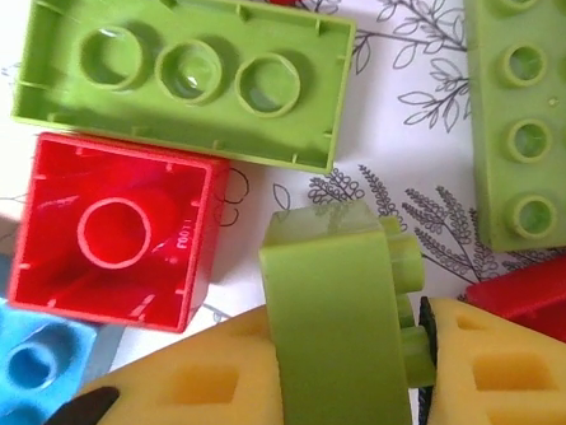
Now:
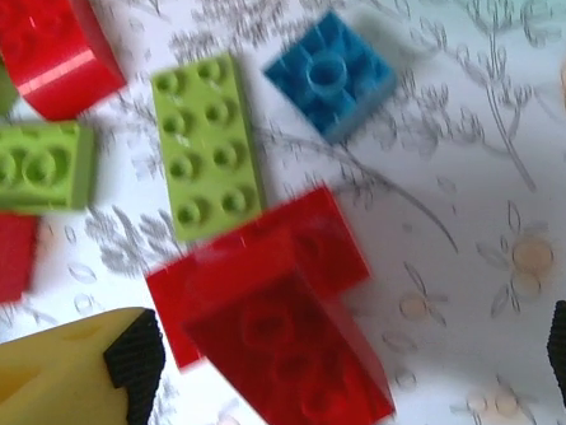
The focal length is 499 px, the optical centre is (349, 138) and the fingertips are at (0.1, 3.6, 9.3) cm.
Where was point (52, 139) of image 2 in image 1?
[289, 37]
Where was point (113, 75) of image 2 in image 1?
out of view
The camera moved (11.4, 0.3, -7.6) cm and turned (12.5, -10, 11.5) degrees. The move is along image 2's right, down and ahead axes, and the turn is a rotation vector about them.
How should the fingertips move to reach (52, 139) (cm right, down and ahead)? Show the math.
Match in image 1: (289, 37)
Lens distortion: small
With the camera's turn undone = (289, 37) rotated by (-12.5, 10, -11.5) degrees = (369, 152)
Parallax in x = 369 - 52 = 317 px
Pixels from centre = 369 - 349 = 20 px
Depth = (focal length × move right - pixels from centre × move ahead) / parallax = (499 × 11.4 - 20 × (-7.6)) / 317 = (5688.6 - (-152)) / 317 = 5840.6 / 317 = 18.4 cm
Right of the camera ≈ -11.1 cm
Down from the camera ≈ 0.0 cm
From the fingertips = (right, down, depth) - fingertips = (-11.1, 0.0, 18.4) - (0.1, 3.6, 9.3) = (-11.2, -3.6, 9.1) cm
Between the fingers? no
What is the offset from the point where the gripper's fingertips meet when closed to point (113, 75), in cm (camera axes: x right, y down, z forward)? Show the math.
Match in image 1: out of view, so can't triangulate
Estimated depth ≈ 18.7 cm
Right of the camera = (x - centre x) × depth / focal length = (113 - 349) × 18.7 / 499 = -8.8 cm
Down from the camera = (y - centre y) × depth / focal length = (75 - 138) × 18.7 / 499 = -2.4 cm
From the fingertips = (right, down, depth) - fingertips = (-8.8, -2.4, 18.7) - (0.1, 3.6, 9.3) = (-8.9, -6.0, 9.4) cm
Between the fingers? no
